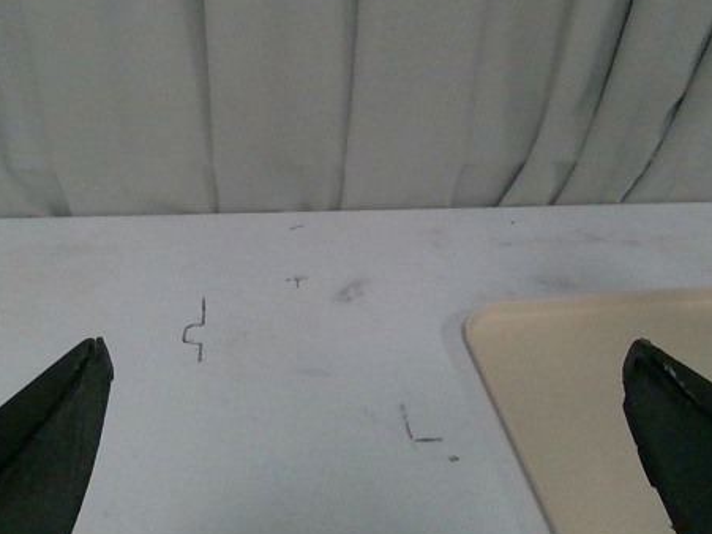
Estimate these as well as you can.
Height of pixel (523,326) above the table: 0.0 inches.
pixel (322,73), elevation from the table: 6.0 inches.
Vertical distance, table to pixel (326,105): 4.9 inches.
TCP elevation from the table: 10.0 inches.
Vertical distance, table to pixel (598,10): 8.0 inches.
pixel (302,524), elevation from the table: 0.0 inches.
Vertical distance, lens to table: 12.8 inches.
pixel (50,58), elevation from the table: 6.8 inches.
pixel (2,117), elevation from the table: 4.5 inches.
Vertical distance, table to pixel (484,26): 7.5 inches.
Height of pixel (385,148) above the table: 3.1 inches.
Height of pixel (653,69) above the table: 6.1 inches.
